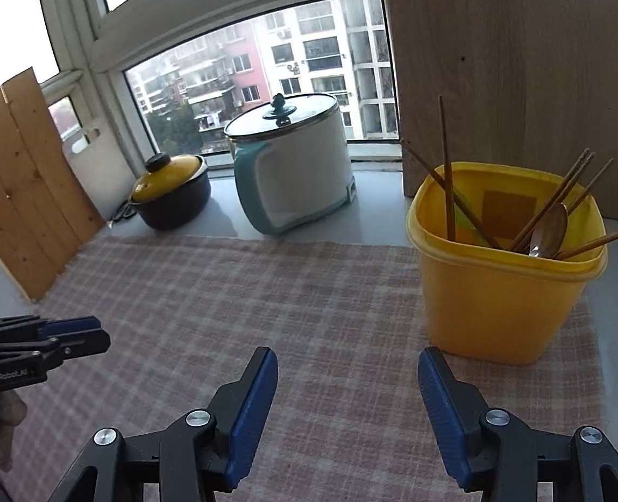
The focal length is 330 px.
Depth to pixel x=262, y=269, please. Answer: 430 millimeters
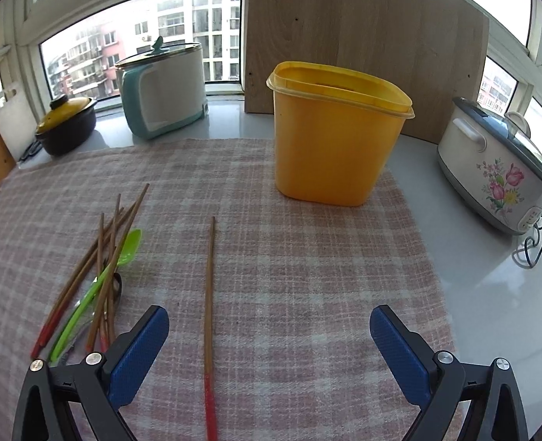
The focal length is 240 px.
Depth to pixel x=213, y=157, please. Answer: 336 millimeters
